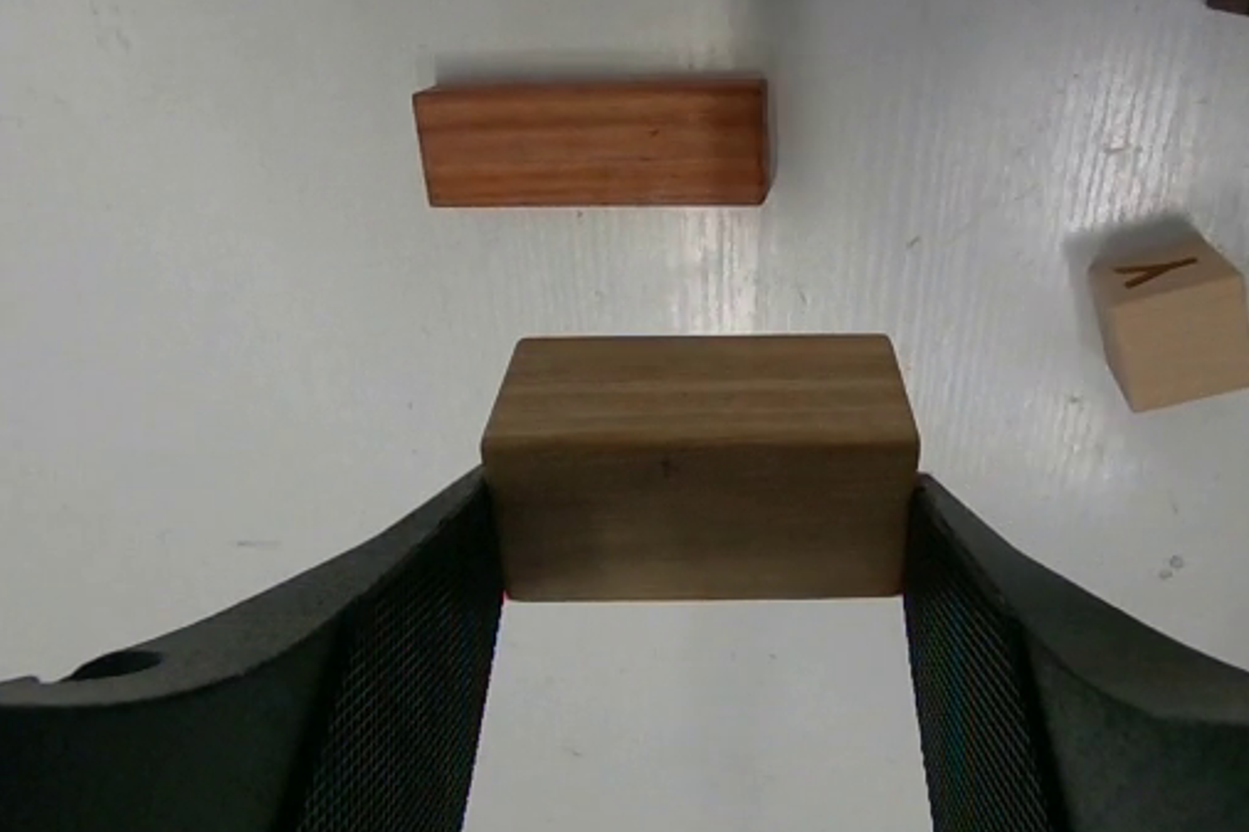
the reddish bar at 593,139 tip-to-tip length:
9 centimetres
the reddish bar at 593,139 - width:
3 centimetres
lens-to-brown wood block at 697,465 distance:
13 centimetres
